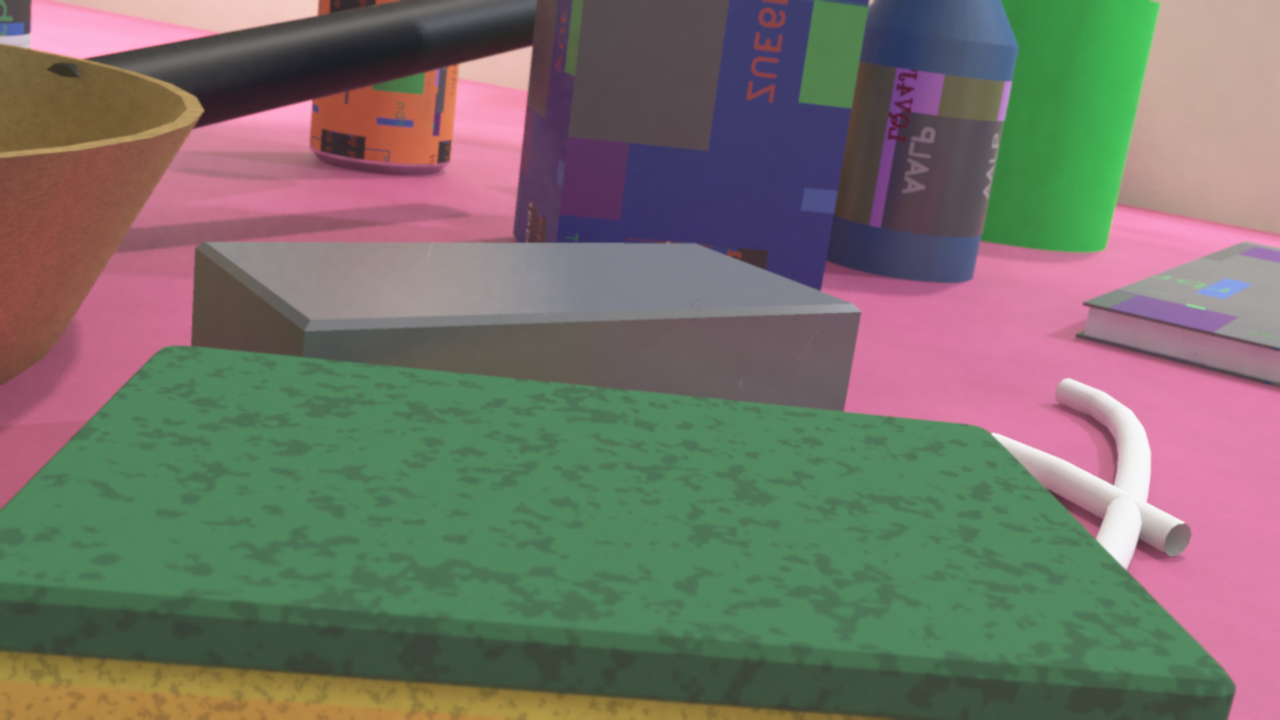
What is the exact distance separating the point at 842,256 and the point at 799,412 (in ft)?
0.873

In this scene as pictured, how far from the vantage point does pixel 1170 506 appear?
0.247 metres

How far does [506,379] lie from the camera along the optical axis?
17.5 cm

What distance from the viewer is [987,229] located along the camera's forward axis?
0.527 m

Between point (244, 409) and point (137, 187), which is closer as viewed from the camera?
point (244, 409)

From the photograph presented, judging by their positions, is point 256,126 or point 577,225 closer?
point 577,225

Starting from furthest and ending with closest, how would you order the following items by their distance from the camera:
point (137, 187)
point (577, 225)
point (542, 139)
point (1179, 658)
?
point (542, 139)
point (577, 225)
point (137, 187)
point (1179, 658)

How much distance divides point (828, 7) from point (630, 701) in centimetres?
26.1

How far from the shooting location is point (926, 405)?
29.1 centimetres

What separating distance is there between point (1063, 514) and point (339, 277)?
4.26 inches

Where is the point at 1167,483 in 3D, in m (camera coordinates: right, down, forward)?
(0.101, 0.024, 0.260)

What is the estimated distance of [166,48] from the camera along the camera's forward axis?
33.5 cm

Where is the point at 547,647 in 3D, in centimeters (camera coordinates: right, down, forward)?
(-0.7, 2.3, 11.0)

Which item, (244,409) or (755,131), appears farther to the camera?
(755,131)

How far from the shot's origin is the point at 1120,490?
0.233 metres

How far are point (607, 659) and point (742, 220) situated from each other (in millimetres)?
252

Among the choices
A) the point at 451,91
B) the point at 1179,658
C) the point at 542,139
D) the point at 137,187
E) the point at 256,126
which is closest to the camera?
the point at 1179,658

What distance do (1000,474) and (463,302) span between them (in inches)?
3.12

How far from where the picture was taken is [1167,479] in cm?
26.3

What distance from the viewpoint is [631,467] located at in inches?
5.88

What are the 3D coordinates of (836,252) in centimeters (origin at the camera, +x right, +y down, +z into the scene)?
(6.3, -3.5, 43.9)

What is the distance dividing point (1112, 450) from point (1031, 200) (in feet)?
0.862

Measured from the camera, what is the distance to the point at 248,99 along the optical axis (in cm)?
35.0
